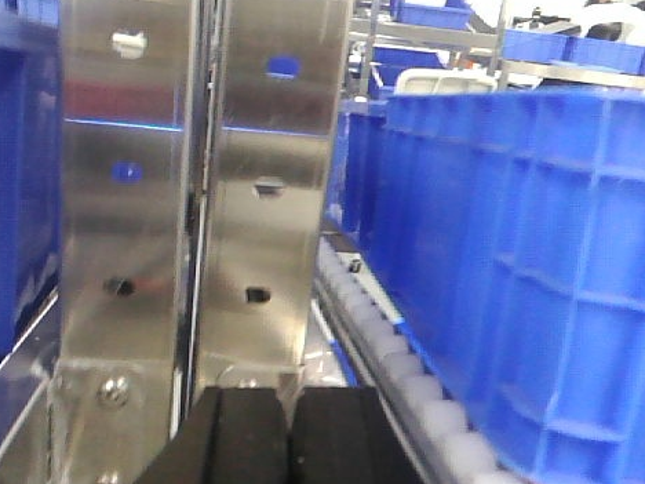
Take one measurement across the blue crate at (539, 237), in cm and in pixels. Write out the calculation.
Real size: about 16.1 cm
Edges: (539, 90), (539, 483)
Apparent size = 483 - 90 = 393 px
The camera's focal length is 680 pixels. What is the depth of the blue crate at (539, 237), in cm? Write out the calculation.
Distance = focal length * real size / apparent size = 680 * 16.1 / 393 = 27.9 cm
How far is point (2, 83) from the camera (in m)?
0.265
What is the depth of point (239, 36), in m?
0.253
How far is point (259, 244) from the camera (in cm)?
28.6
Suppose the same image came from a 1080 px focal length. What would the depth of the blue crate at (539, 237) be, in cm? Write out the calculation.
Distance = focal length * real size / apparent size = 1080 * 16.1 / 393 = 44.2 cm
